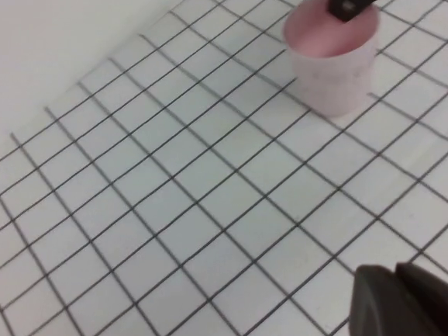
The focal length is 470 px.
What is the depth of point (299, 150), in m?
0.482
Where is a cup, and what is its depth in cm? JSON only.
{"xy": [332, 50], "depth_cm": 43.5}
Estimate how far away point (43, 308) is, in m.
0.441
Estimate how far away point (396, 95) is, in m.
0.495
